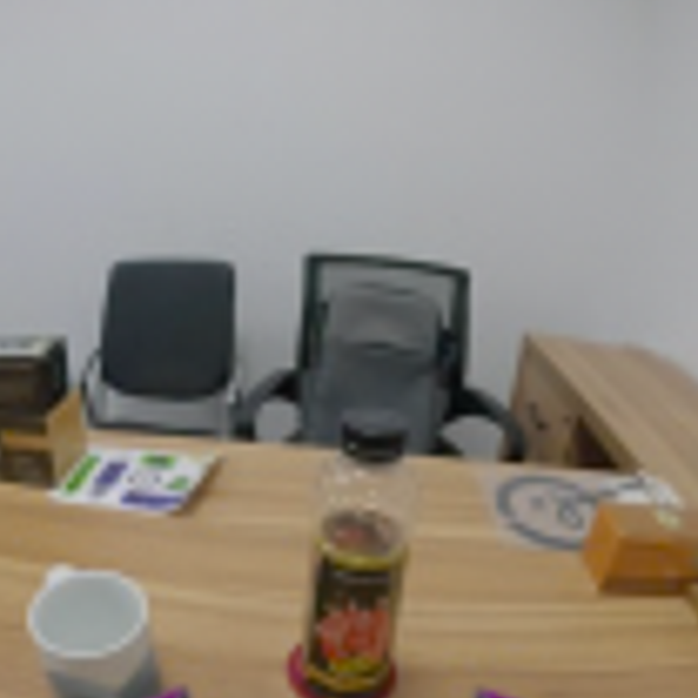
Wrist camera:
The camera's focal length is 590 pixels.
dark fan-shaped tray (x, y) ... not found
closest to lens, the white mug or the point at (x=620, y=540) ... the white mug
